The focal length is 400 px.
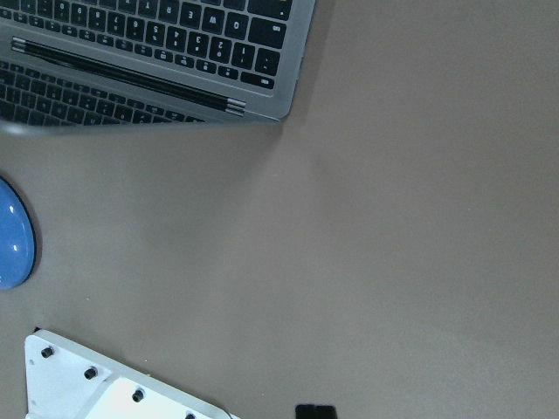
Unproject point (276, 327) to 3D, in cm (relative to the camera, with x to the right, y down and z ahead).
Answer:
(-0.4, 10.5, 35.4)

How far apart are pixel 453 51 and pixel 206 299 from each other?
282 mm

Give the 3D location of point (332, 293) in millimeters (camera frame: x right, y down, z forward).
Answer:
(42, 69, 327)

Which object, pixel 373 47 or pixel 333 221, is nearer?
pixel 373 47

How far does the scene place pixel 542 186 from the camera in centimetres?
25.6

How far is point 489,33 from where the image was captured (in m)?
0.25

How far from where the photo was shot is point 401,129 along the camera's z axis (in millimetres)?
277

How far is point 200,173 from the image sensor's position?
342mm

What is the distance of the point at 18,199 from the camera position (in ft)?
1.40

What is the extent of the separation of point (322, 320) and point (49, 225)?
299mm

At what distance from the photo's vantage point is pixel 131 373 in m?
0.42

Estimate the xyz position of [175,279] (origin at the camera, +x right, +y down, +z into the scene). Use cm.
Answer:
(-9.8, 6.7, 38.0)

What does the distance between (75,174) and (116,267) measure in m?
0.10

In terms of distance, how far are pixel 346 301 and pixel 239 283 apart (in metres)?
0.10

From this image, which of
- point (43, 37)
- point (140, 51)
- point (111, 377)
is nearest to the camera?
point (140, 51)

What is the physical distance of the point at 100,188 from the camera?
38.4cm

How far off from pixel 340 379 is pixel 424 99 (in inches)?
9.27

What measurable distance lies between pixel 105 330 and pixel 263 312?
19.2 centimetres

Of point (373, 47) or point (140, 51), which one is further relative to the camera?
point (140, 51)

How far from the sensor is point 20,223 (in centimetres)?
42.2

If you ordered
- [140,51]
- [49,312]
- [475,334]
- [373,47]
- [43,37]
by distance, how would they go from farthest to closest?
[49,312] > [43,37] > [140,51] > [475,334] > [373,47]

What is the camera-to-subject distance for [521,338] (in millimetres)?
284

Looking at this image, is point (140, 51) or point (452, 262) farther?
point (140, 51)
